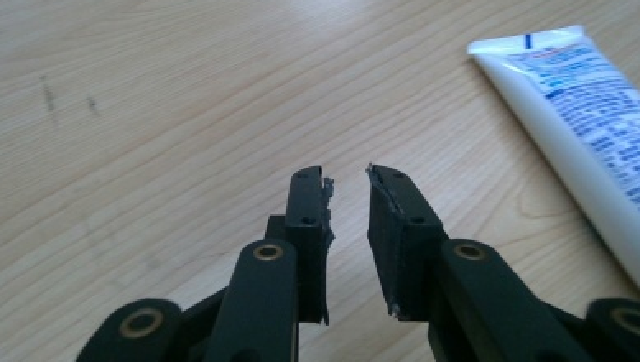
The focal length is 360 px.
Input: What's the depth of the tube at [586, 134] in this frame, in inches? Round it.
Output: Around 6 inches
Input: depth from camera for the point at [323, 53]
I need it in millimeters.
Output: Around 200 millimeters
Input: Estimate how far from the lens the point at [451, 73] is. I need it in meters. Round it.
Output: Around 0.19 meters
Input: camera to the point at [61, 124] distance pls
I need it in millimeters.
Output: Around 186 millimeters
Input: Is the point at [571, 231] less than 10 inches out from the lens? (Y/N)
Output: Y
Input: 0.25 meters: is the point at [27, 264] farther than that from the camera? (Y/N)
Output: N
